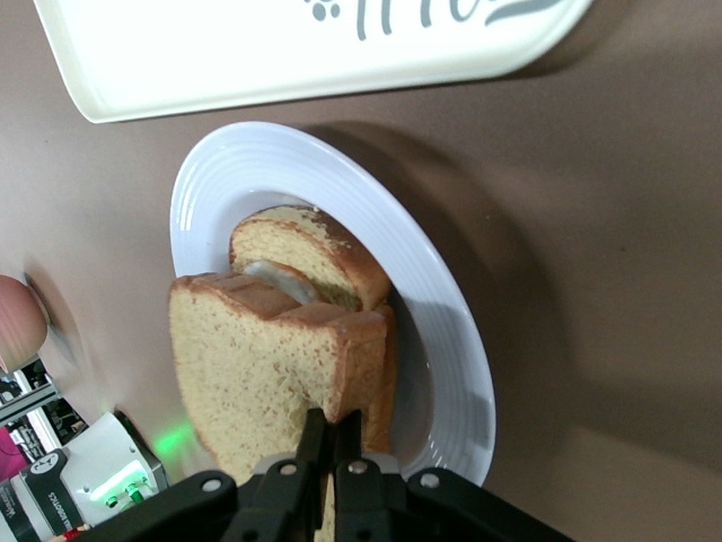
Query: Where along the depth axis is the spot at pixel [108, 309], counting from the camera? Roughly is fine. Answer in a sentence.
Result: The depth is 56 centimeters.
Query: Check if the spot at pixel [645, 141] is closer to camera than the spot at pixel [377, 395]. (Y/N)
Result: Y.
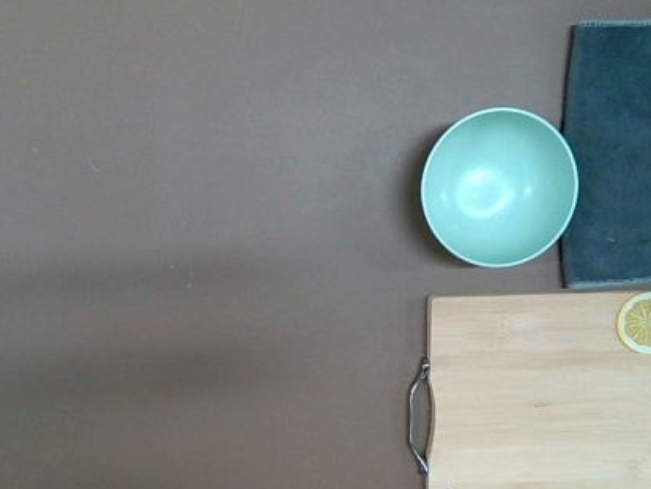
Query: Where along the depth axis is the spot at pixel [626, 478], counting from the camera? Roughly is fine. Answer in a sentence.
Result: The depth is 60 centimeters.
